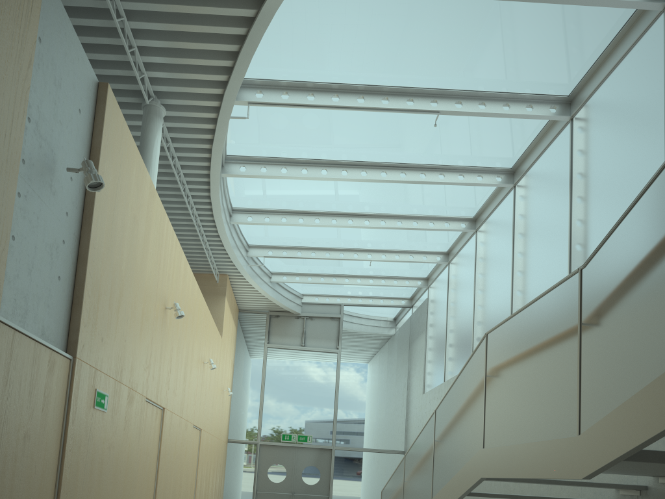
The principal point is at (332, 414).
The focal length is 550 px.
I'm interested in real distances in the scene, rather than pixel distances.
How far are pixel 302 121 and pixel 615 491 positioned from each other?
586 centimetres

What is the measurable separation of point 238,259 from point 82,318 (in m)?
7.32

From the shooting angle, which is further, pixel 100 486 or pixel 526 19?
pixel 526 19

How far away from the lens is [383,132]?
748 centimetres

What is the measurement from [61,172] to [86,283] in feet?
2.38

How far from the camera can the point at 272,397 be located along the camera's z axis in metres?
14.7

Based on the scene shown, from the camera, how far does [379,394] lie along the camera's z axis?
15.0 metres

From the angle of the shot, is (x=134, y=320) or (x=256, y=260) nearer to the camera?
(x=134, y=320)

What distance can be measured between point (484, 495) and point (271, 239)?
7.82m

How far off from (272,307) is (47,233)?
11241 mm

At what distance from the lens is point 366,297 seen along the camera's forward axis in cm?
1520

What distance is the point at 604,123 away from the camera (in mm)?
6090

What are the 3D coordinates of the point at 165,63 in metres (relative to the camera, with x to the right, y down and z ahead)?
(-1.68, -3.55, 5.57)

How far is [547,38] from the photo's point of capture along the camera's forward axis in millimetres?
5824

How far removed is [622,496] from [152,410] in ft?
16.3

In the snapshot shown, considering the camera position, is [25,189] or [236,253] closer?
[25,189]

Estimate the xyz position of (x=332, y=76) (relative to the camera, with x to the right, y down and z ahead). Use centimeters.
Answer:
(0, -390, 638)

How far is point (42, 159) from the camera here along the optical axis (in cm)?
328

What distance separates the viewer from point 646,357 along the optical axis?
2.61 meters

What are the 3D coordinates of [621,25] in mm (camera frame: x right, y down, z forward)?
(2962, -3988, 5649)

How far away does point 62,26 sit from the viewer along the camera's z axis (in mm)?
3417

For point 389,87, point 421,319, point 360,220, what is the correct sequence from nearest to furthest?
point 389,87 < point 360,220 < point 421,319

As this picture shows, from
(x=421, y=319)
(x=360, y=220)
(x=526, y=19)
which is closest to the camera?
(x=526, y=19)
